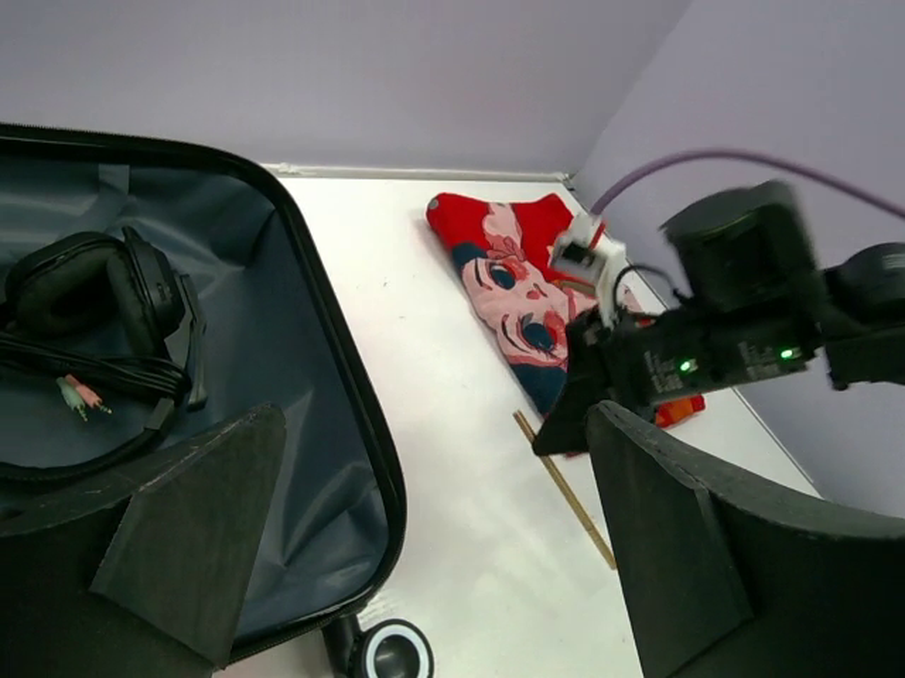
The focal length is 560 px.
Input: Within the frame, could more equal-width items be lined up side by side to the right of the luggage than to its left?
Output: Yes
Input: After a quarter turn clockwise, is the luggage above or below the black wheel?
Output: Above
